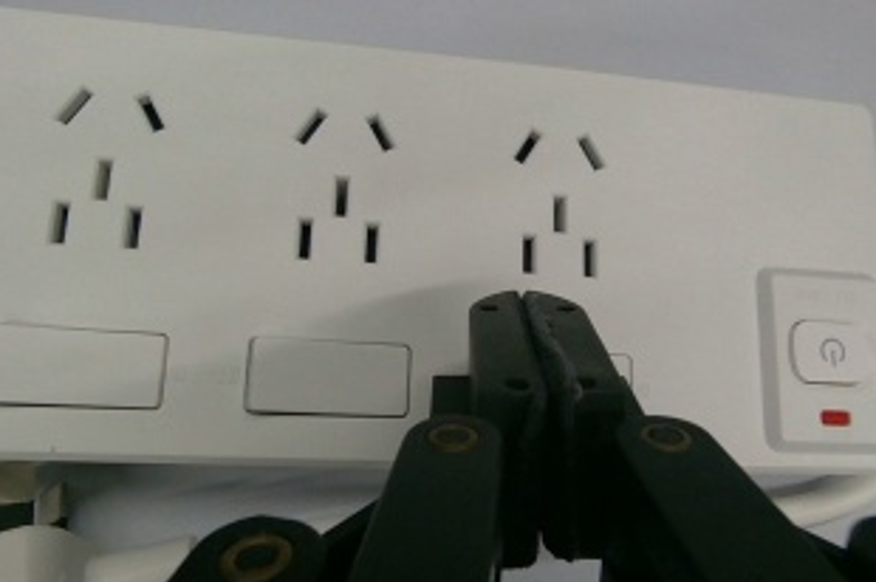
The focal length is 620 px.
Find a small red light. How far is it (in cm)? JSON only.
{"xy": [835, 416], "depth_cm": 12.5}
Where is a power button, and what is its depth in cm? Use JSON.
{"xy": [832, 351], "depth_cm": 12.7}
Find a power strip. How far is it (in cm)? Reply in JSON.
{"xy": [213, 218], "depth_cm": 11.5}
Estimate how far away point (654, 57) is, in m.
0.162
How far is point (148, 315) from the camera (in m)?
0.111
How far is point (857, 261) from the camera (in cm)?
13.4
